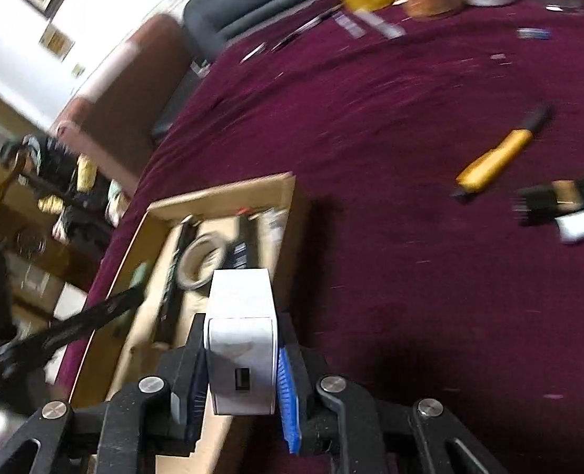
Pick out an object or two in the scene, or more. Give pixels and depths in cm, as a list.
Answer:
- white box (241, 357): 10.2 cm

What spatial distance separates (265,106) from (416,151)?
0.235m

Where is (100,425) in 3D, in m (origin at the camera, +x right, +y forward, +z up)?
(-0.046, 0.061, -0.049)

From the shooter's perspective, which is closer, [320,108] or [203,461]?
[203,461]

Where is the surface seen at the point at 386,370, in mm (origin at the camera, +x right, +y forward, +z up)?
(56, 169, -75)

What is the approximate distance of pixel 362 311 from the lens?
19.7cm

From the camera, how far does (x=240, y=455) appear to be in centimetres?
17.0

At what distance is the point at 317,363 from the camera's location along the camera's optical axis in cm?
9.6

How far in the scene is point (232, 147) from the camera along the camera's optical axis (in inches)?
15.38

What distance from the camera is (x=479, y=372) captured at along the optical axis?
14.0 centimetres

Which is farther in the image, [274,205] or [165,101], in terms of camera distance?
[165,101]

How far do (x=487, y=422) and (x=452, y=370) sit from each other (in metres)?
0.037

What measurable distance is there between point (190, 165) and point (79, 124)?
1011 millimetres

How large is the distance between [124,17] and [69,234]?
1403 mm

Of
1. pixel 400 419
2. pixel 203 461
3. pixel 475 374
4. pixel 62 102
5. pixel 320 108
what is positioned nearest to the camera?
pixel 400 419

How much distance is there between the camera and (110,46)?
5.498 ft

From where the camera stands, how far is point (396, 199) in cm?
22.6

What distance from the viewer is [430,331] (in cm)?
16.8
